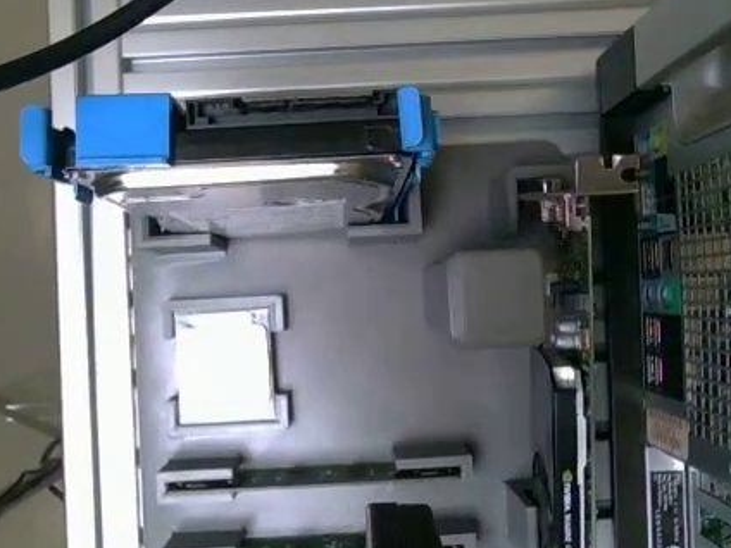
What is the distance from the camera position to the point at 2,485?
1.158 metres

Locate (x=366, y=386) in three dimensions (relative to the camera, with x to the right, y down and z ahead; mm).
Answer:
(0, 56, 337)

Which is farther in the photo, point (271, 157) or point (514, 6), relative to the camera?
point (514, 6)

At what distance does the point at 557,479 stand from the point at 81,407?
0.231 meters

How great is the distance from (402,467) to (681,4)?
0.737ft

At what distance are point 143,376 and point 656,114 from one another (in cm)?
27.4

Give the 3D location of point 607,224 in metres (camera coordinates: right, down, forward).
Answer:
(0.119, -0.024, 0.335)

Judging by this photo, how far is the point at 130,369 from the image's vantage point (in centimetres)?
34.0

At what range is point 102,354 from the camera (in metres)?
0.343

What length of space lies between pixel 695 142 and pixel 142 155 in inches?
8.54

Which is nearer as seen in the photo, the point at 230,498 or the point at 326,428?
the point at 230,498

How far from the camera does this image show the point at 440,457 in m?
0.315

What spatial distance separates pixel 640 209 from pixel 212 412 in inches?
8.88

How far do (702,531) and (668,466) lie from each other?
32 mm

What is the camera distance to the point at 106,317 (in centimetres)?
34.3

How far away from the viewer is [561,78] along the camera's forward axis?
350 millimetres

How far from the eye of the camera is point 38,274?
1173 millimetres

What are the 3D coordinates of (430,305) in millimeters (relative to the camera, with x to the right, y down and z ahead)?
(30, 15, 323)

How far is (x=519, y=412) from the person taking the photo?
339mm

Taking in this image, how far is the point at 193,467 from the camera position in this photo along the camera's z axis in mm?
315

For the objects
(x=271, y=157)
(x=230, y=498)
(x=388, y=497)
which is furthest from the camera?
(x=388, y=497)

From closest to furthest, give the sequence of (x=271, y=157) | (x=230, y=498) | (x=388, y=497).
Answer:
(x=271, y=157) → (x=230, y=498) → (x=388, y=497)
